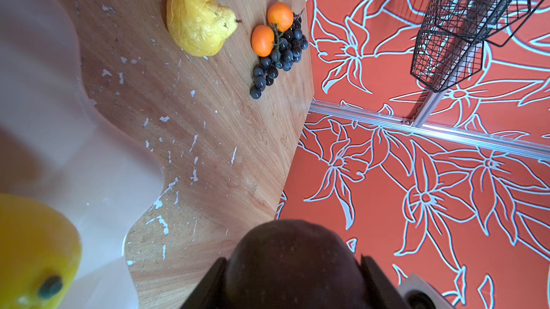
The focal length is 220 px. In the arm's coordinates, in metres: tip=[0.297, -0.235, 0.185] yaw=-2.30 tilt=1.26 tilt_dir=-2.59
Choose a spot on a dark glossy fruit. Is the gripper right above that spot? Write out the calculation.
Dark glossy fruit: at (254, 92)
Where the gripper would land: (68, 185)
Offset right in the image ≈ 0.258 m
Offset up in the image ≈ -0.086 m (measured in the arm's xy plane; from this camera angle, the point appears above the landing spot)
Image right, in the arm's axes = (cos(yaw), sin(yaw)) = (cos(-2.30), sin(-2.30)) = (-0.666, -0.746)
Image up, in the arm's axes = (-sin(yaw), cos(yaw)) = (0.746, -0.666)
Move = offset right * image right + offset up * image up = 0.258 * (-0.666, -0.746) + (-0.086) * (0.746, -0.666) = (-0.236, -0.135) m
Target = tip + move = (0.297, -0.235) + (-0.236, -0.135) = (0.061, -0.370) m
Length of the move = sqrt((-0.236)^2 + (-0.135)^2) = 0.272 m
Lined up (within 0.02 m)? 0.272 >= 0.02, so no
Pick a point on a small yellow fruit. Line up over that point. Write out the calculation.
Small yellow fruit: at (201, 21)
Where the gripper would land: (68, 185)
Offset right in the image ≈ 0.138 m
Offset up in the image ≈ 0.048 m
Image right, in the arm's axes = (cos(yaw), sin(yaw)) = (cos(-2.30), sin(-2.30)) = (-0.666, -0.746)
Image up, in the arm's axes = (-sin(yaw), cos(yaw)) = (0.746, -0.666)
Move = offset right * image right + offset up * image up = 0.138 * (-0.666, -0.746) + 0.048 * (0.746, -0.666) = (-0.056, -0.135) m
Target = tip + move = (0.297, -0.235) + (-0.056, -0.135) = (0.241, -0.370) m
Length of the move = sqrt((-0.056)^2 + (-0.135)^2) = 0.146 m
Lined up already (within 0.02 m)? 0.146 >= 0.02, so no
